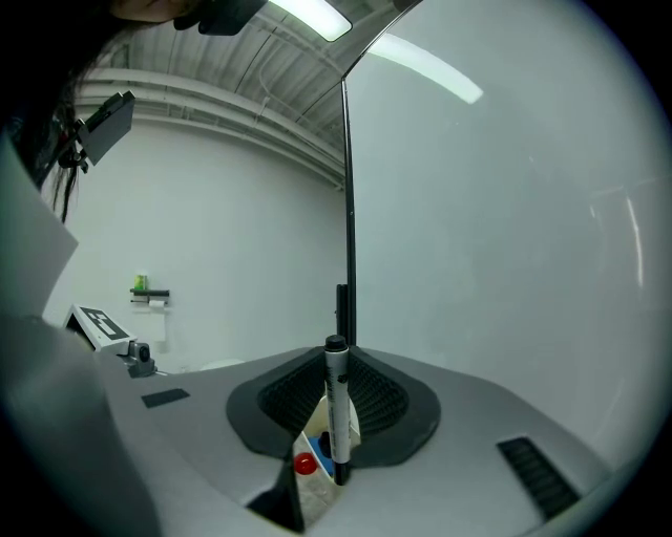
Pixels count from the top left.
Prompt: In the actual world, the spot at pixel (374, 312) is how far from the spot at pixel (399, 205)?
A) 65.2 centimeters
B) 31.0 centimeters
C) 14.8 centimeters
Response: C)

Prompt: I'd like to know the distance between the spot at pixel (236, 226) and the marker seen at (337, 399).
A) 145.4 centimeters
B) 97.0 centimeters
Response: A)

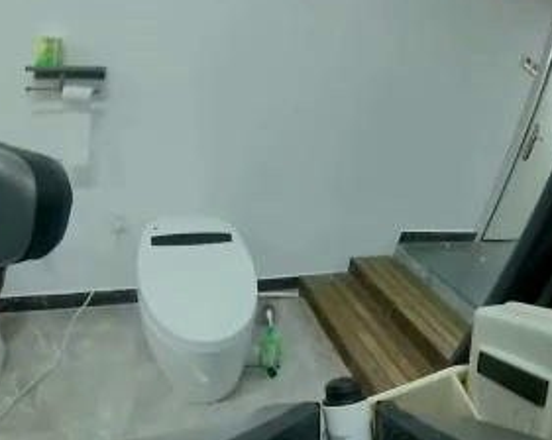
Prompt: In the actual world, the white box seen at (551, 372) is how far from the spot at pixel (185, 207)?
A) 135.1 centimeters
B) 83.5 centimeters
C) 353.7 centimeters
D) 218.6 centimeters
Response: A)

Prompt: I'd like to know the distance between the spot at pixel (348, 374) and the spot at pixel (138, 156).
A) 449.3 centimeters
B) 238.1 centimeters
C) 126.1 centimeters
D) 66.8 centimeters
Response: C)

